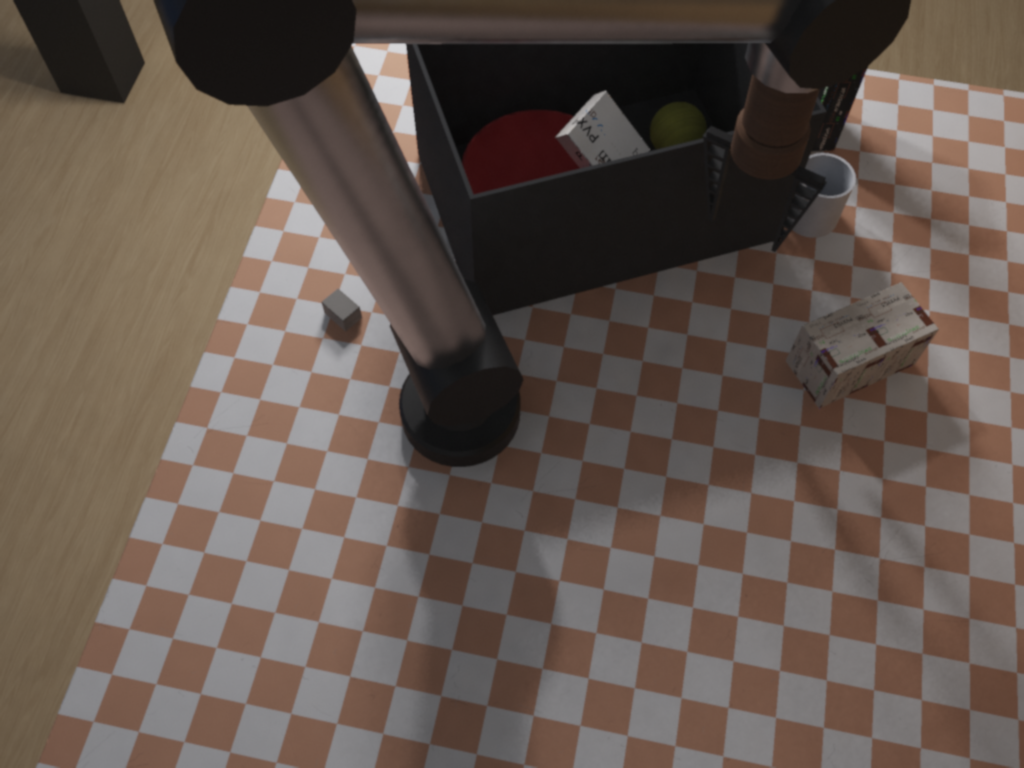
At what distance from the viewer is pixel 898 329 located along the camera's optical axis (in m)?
1.11

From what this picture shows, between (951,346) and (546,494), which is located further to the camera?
(951,346)

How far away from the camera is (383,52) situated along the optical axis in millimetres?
1411

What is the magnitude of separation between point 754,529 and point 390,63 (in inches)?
30.68

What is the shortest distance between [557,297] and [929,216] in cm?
47.4

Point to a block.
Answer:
(341,309)

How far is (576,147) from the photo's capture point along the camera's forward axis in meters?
1.18

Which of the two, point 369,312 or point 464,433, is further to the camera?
point 369,312

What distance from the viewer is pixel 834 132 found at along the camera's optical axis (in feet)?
4.27

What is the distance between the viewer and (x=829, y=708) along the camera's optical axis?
1.00 m

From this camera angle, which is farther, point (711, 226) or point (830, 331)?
point (711, 226)

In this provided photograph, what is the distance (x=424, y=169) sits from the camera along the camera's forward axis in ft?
4.28

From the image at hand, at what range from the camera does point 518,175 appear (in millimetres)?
1301

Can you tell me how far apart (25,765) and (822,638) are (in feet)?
4.21

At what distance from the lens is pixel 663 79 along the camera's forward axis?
134.3 cm

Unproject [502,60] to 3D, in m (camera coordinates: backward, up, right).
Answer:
(-1.228, 0.379, -0.011)

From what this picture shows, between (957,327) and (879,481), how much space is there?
0.749ft

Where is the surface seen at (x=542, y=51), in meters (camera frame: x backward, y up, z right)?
(-1.235, 0.392, 0.036)
